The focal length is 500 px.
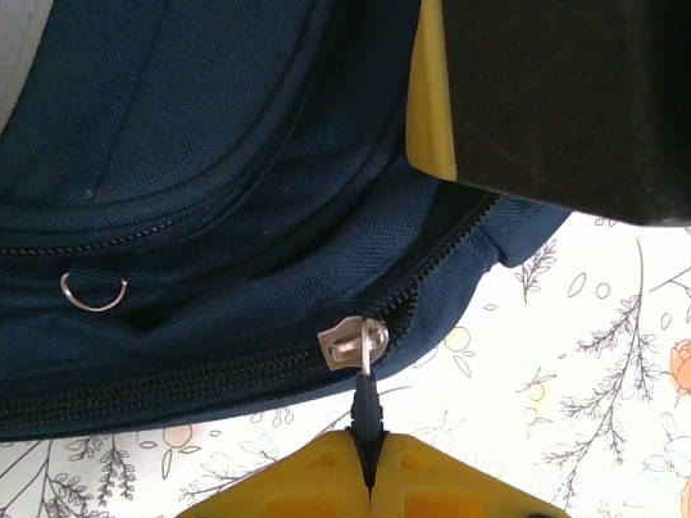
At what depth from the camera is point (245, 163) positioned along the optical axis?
13.1 cm

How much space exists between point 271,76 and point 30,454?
0.13 metres

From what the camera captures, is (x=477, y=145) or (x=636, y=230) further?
(x=636, y=230)

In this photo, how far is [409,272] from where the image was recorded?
12.2 centimetres

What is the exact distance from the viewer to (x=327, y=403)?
6.60 inches

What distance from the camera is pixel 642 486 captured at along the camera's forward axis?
18.2 cm

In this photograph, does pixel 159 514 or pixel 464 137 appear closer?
pixel 464 137

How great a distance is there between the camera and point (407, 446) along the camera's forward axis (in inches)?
3.25

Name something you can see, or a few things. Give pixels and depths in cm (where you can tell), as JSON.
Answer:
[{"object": "bag", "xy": [203, 123], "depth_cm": 12.8}, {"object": "silver slider", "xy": [354, 345]}]

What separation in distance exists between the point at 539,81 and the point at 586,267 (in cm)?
13.9

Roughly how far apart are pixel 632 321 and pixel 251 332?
14.8cm

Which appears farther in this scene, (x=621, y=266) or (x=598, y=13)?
(x=621, y=266)

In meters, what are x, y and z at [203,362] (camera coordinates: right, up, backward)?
(-0.038, -0.028, -0.133)

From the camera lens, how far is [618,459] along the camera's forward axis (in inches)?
7.16

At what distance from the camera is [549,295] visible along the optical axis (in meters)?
0.18

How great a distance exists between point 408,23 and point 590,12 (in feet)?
0.24

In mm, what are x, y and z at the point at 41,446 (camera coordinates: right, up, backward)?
(-93, -58, -152)

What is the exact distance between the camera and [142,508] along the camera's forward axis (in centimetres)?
15.5
